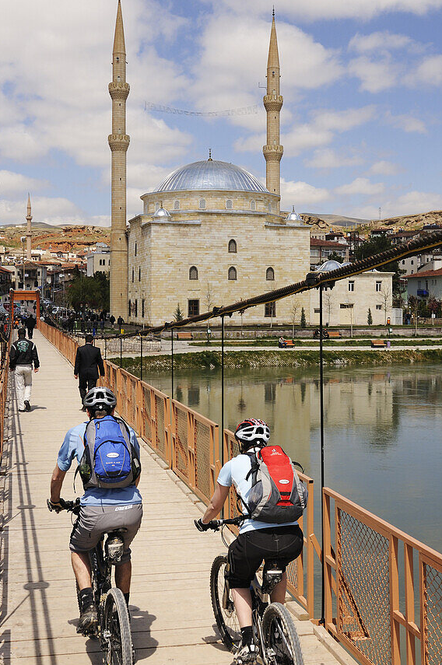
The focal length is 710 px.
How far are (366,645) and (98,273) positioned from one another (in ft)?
247

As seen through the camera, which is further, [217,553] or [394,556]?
[217,553]

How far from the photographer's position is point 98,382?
12.4 m

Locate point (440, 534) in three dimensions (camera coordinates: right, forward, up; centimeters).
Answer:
(374, 1221, -343)

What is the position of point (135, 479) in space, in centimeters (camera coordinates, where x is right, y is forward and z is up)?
(-45, 371, -76)

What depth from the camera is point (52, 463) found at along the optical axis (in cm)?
907

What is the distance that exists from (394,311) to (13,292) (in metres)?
35.0

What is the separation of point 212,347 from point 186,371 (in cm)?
506

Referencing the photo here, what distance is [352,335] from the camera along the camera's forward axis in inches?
1977

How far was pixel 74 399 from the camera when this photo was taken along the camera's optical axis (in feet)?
49.4

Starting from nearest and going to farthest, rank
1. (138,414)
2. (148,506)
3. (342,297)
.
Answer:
(148,506)
(138,414)
(342,297)

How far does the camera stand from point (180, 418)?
880 cm

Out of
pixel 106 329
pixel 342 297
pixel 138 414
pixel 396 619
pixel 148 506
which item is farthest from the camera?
pixel 342 297

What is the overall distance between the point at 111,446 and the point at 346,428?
20262mm

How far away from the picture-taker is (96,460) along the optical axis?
362 cm

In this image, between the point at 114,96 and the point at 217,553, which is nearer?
the point at 217,553

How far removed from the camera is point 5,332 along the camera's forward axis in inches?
1270

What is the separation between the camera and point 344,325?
57243 millimetres

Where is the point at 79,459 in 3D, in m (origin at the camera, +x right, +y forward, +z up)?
(-0.75, 3.80, -0.67)

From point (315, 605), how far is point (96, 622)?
480 centimetres

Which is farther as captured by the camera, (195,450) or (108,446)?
(195,450)

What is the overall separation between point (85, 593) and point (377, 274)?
60.0 meters

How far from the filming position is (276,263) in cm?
5889
